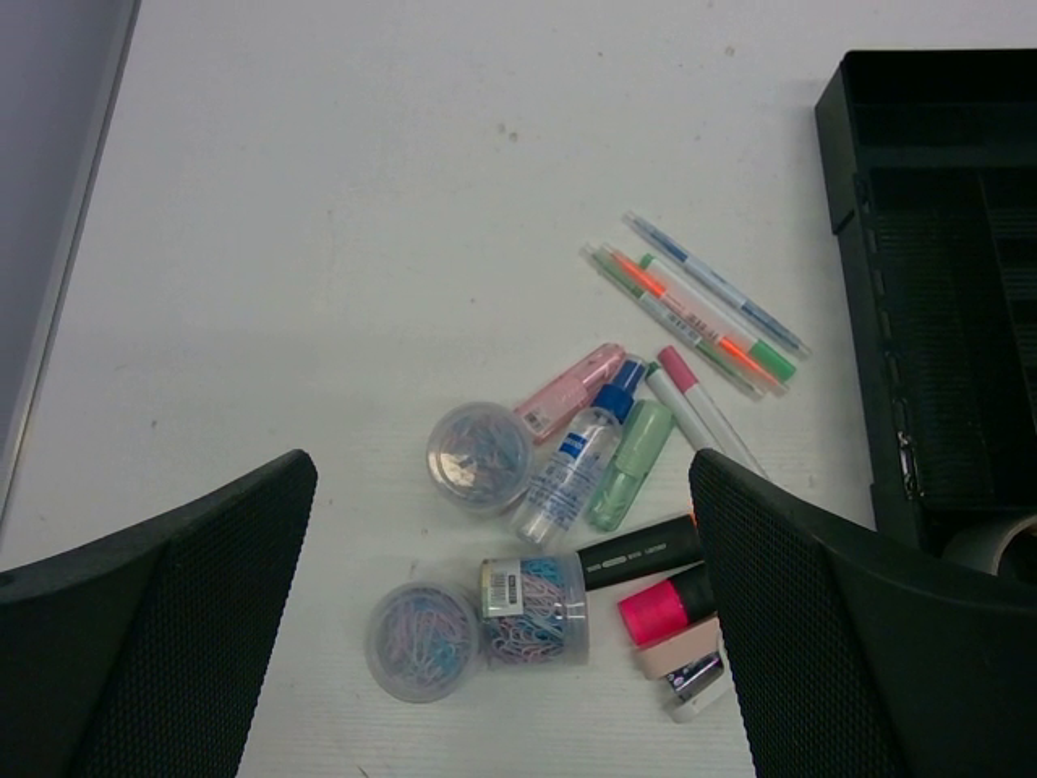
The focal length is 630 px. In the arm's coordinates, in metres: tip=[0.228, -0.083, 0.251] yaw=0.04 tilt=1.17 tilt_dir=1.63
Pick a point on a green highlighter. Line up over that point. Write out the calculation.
Green highlighter: pixel (627, 465)
Spot straight below the gripper: (522, 560)
Gap right in the picture ≈ 0.062 m
Gap up in the picture ≈ 0.058 m
Picture right, in the arm's axes = (cos(yaw), sin(yaw)) = (cos(0.04), sin(0.04)) = (0.999, 0.040)
Picture up, in the arm's axes = (-sin(yaw), cos(yaw)) = (-0.040, 0.999)
Move = gap right · picture right + gap up · picture up = 0.062 · (0.999, 0.040) + 0.058 · (-0.040, 0.999) = (0.060, 0.060) m
New position = tip + move = (0.228, -0.083) + (0.060, 0.060) = (0.288, -0.023) m
Distance to move = √(0.060² + 0.060²) = 0.085 m
Lined up to begin with (within 0.02 m)? 0.085 ≥ 0.02, so no
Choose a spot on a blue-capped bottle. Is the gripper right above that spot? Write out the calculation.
Blue-capped bottle: pixel (576, 456)
Spot straight below the gripper: (522, 560)
Gap right in the picture ≈ 0.030 m
Gap up in the picture ≈ 0.059 m
Picture right, in the arm's axes = (cos(yaw), sin(yaw)) = (cos(0.04), sin(0.04)) = (0.999, 0.040)
Picture up, in the arm's axes = (-sin(yaw), cos(yaw)) = (-0.040, 0.999)
Move = gap right · picture right + gap up · picture up = 0.030 · (0.999, 0.040) + 0.059 · (-0.040, 0.999) = (0.028, 0.060) m
New position = tip + move = (0.228, -0.083) + (0.028, 0.060) = (0.256, -0.023) m
Distance to move = √(0.028² + 0.060²) = 0.066 m
Lined up (within 0.02 m)? 0.066 ≥ 0.02, so no
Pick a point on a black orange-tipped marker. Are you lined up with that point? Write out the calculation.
Black orange-tipped marker: pixel (640, 555)
Spot straight below the gripper: (522, 560)
Gap right in the picture ≈ 0.067 m
Gap up in the picture ≈ 0.004 m
Picture right, in the arm's axes = (cos(yaw), sin(yaw)) = (cos(0.04), sin(0.04)) = (0.999, 0.040)
Picture up, in the arm's axes = (-sin(yaw), cos(yaw)) = (-0.040, 0.999)
Move = gap right · picture right + gap up · picture up = 0.067 · (0.999, 0.040) + 0.004 · (-0.040, 0.999) = (0.067, 0.007) m
New position = tip + move = (0.228, -0.083) + (0.067, 0.007) = (0.295, -0.076) m
Distance to move = √(0.067² + 0.007²) = 0.067 m
Lined up (within 0.02 m)? 0.067 ≥ 0.02, so no
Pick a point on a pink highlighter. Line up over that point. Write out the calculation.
Pink highlighter: pixel (666, 613)
Spot straight below the gripper: (522, 560)
Gap right in the picture ≈ 0.080 m
Gap up in the picture ≈ -0.027 m
Picture right, in the arm's axes = (cos(yaw), sin(yaw)) = (cos(0.04), sin(0.04)) = (0.999, 0.040)
Picture up, in the arm's axes = (-sin(yaw), cos(yaw)) = (-0.040, 0.999)
Move = gap right · picture right + gap up · picture up = 0.080 · (0.999, 0.040) + (-0.027) · (-0.040, 0.999) = (0.081, -0.024) m
New position = tip + move = (0.228, -0.083) + (0.081, -0.024) = (0.309, -0.107) m
Distance to move = √(0.081² + (-0.024)²) = 0.084 m
Lined up to begin with (within 0.02 m)? 0.084 ≥ 0.02, so no
